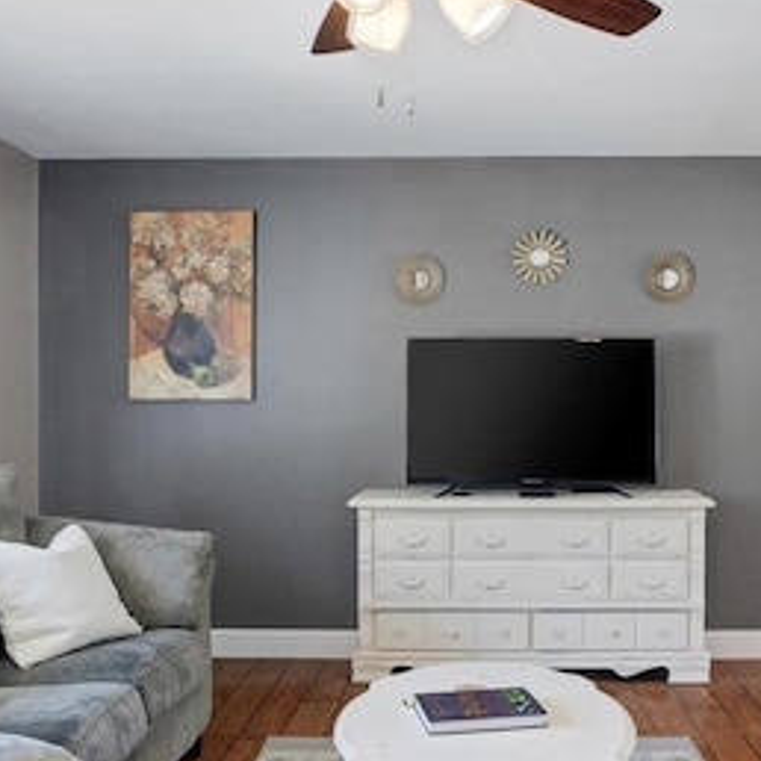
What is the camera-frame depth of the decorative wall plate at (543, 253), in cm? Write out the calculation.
Edges: (511, 257), (569, 257)
Real size parallel to the image plane ~ 28.6 cm
Size in the image = 569 - 511 = 58 px
Focal length ~ 950 px
Distance from the camera = focal length * real size / size in the image = 950 * 28.6 / 58 = 468.4 cm
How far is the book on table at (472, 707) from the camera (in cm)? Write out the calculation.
Edges: (416, 712), (544, 707)
Real size parallel to the image plane ~ 33.3 cm
Size in the image = sqrt((544 - 416)**2 + (712 - 707)**2) = 128 px
Distance from the camera = focal length * real size / size in the image = 950 * 33.3 / 128 = 247.1 cm
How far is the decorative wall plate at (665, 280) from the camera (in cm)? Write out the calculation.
Edges: (640, 278), (697, 278)
Real size parallel to the image plane ~ 28.0 cm
Size in the image = 697 - 640 = 57 px
Distance from the camera = focal length * real size / size in the image = 950 * 28.0 / 57 = 466.7 cm
